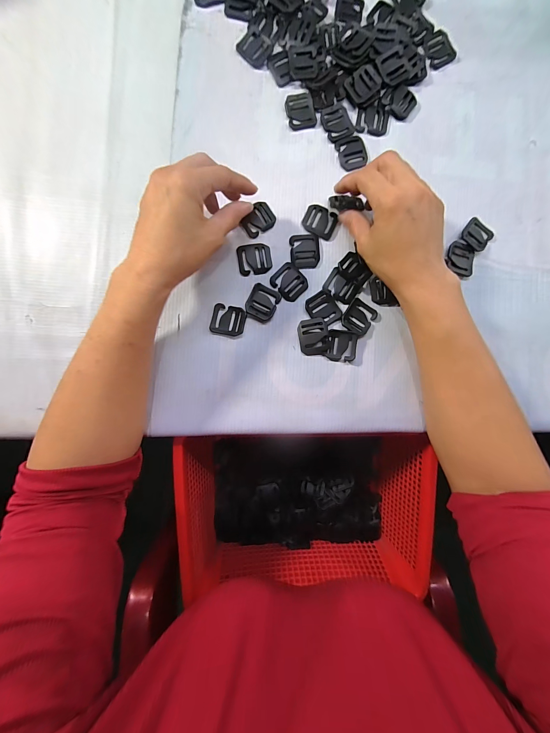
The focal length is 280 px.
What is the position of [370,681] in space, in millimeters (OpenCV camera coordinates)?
(57, 187, 168)

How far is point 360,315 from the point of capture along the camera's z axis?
300 millimetres

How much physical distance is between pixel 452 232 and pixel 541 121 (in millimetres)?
173

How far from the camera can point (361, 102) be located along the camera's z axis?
0.305m

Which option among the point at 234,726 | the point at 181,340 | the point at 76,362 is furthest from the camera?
the point at 181,340

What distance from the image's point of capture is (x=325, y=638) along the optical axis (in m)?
0.192

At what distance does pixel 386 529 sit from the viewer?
420mm

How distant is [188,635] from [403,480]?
29.8 centimetres

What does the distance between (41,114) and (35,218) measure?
4.61 inches

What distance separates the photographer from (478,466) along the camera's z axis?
0.249 metres

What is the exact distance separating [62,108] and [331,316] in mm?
362

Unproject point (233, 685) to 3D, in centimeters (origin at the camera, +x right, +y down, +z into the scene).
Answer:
(-2.4, 18.7, 16.6)

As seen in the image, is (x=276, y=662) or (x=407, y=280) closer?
(x=276, y=662)

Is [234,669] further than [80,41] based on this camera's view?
No

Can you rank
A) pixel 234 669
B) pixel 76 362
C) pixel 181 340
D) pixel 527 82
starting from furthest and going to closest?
pixel 527 82
pixel 181 340
pixel 76 362
pixel 234 669

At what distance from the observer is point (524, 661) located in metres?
0.176

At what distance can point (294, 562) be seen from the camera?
39.2 cm

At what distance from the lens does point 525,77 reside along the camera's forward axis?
0.322 m

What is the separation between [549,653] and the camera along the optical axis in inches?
6.66

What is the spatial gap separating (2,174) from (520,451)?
1.832 feet

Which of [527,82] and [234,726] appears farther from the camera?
[527,82]

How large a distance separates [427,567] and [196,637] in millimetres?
294

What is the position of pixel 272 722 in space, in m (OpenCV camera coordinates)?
(-0.001, 0.191, 0.152)
